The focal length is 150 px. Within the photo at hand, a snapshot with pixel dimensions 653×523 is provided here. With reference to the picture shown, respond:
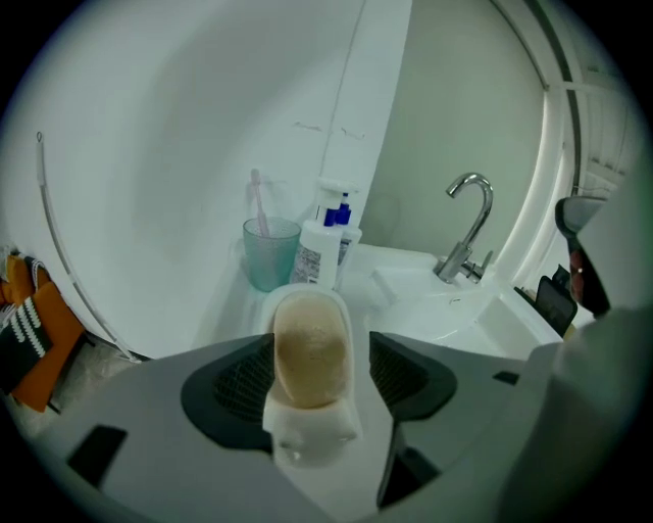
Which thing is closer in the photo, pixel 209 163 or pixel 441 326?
pixel 209 163

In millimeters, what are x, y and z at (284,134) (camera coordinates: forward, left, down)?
(189, 64, -191)

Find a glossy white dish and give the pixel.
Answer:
[306,427]

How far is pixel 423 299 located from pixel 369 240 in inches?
12.23

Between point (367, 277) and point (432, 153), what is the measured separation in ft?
1.618

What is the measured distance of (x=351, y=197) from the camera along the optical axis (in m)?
0.264

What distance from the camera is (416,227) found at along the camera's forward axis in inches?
21.67

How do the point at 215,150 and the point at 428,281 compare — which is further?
the point at 428,281

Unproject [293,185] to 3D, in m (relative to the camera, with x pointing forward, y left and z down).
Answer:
(0.234, 0.054, -0.124)

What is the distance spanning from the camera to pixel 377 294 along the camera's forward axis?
259 mm

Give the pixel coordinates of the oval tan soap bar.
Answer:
(308,352)

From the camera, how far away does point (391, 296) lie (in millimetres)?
263

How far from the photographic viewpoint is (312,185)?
0.240 metres

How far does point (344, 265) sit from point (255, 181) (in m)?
0.192

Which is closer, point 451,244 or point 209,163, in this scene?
point 209,163

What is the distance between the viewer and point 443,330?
23.6cm

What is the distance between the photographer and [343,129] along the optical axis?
199mm

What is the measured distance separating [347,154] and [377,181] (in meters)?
0.247

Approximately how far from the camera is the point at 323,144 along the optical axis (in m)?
0.208
